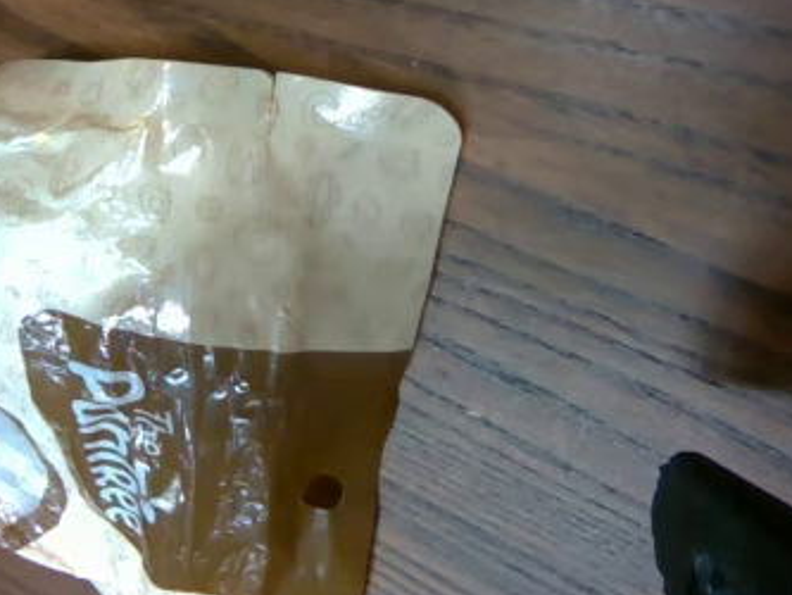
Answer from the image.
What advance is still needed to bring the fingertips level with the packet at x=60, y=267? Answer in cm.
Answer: Approx. 4.4 cm
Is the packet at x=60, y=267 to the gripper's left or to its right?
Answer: Left
